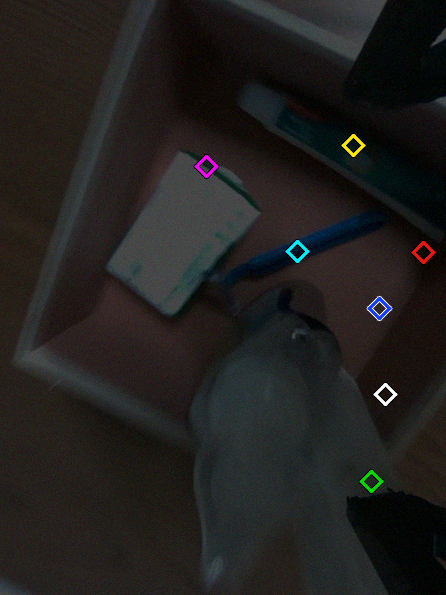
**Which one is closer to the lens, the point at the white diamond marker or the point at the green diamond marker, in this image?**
The point at the green diamond marker

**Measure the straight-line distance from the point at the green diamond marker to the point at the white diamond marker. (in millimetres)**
97 mm

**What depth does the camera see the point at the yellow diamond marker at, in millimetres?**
227 mm

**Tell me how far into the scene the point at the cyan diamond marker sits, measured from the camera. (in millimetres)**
257 mm

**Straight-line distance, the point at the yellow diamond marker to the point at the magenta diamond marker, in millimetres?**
84 mm

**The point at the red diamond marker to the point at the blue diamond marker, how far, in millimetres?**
44 mm

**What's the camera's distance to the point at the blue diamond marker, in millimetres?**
266 mm

